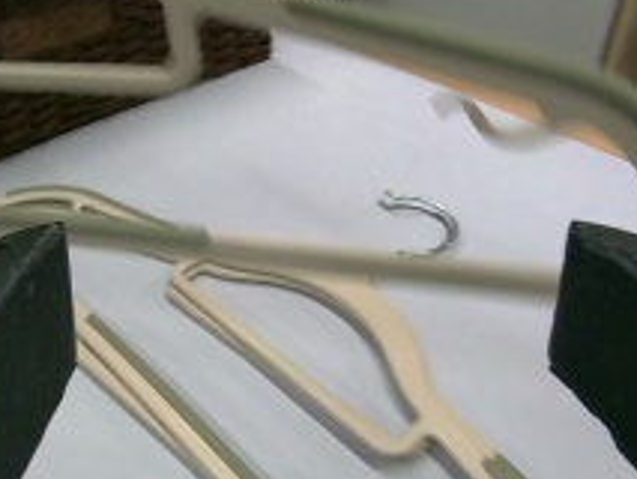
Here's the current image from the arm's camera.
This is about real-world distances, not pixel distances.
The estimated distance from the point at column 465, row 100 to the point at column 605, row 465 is 0.275 m.
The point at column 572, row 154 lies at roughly 0.449 m from the camera.
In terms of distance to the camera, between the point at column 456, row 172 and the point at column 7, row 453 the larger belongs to the point at column 456, row 172.
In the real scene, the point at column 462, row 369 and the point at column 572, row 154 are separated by 0.209 m, point to point.
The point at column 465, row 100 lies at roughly 0.473 m from the camera.
